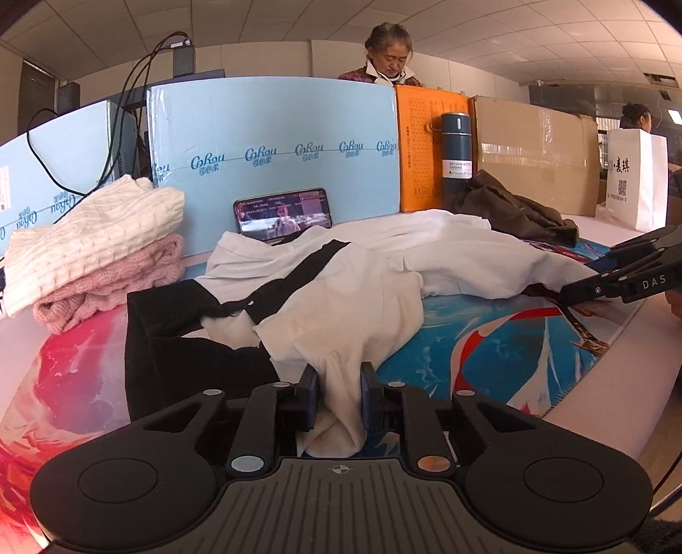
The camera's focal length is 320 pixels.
**Question:** Compared with the spot at (x=496, y=138), is the spot at (x=206, y=294) closer to the camera? Return a boolean.
**Answer:** True

**Question:** What depth does the camera see the spot at (x=463, y=87) at? Answer in a sentence.
**Answer:** I'd estimate 422.8 centimetres.

**Question:** Compared with the spot at (x=489, y=390), is the spot at (x=115, y=300) closer to the camera? Return a boolean.
**Answer:** False

**Question:** Please tell me the depth of the spot at (x=311, y=87) as seen from the camera. Tell me briefly.
**Answer:** About 47.4 centimetres from the camera.

**Question:** Estimate how far the spot at (x=311, y=87) lies from the spot at (x=496, y=138) in the physical scene. Answer in a sentence.
**Answer:** That's roughly 45.2 centimetres.

**Question:** The spot at (x=314, y=67) closer than 200 centimetres to the lens? Return a boolean.
**Answer:** False

**Question:** Please estimate how far the spot at (x=314, y=67) lies from the spot at (x=206, y=294). Tell me briefly.
**Answer:** ~446.2 centimetres

**Question:** how far away is the spot at (x=463, y=87) from the spot at (x=489, y=390)
Tell me briefly.
**Answer:** Estimated: 572.8 centimetres.

